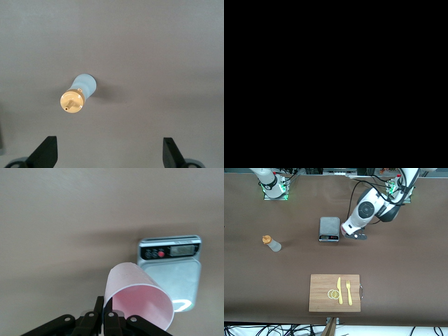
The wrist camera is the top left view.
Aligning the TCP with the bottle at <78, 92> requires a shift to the left.
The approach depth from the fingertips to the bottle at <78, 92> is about 10.2 in.
